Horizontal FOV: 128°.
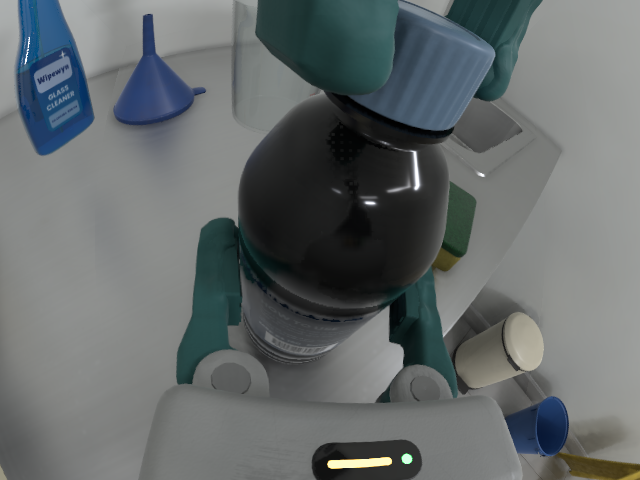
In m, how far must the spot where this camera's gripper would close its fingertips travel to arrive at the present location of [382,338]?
0.108

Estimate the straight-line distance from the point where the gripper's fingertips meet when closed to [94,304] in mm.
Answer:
169

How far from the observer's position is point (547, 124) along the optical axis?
0.683 m

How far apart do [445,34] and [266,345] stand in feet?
0.472

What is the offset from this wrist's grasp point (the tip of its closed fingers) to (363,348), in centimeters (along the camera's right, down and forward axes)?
(3.1, 6.9, 6.6)

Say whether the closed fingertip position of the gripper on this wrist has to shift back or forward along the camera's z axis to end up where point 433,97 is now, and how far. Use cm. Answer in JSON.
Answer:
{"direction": "back", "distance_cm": 8.0}

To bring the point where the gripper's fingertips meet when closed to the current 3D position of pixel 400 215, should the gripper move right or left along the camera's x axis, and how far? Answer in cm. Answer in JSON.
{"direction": "right", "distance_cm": 1.7}

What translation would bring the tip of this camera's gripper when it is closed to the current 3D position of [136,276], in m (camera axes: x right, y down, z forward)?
(-0.134, 0.020, 0.056)

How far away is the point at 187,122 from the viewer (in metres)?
0.296

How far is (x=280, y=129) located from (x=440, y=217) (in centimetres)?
4.5

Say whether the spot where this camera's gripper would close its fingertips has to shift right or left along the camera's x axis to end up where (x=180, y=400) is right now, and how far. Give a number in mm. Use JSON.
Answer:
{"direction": "left", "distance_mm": 22}

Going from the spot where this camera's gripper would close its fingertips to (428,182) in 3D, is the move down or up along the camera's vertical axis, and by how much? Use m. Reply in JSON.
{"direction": "up", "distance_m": 0.019}

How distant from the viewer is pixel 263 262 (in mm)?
73

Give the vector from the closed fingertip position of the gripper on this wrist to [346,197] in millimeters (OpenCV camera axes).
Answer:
(6, -15, -67)

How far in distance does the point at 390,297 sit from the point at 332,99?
5.2 cm

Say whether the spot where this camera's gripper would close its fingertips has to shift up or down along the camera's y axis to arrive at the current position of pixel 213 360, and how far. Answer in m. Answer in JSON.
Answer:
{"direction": "down", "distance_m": 0.022}

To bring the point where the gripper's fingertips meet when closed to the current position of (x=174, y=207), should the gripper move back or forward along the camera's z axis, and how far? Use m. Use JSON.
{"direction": "forward", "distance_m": 0.099}

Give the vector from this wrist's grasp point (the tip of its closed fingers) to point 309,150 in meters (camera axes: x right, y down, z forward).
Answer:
(-0.002, -0.025, -0.065)

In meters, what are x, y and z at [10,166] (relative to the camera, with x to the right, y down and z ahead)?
(-0.385, -0.091, 0.197)

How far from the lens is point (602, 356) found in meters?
0.714
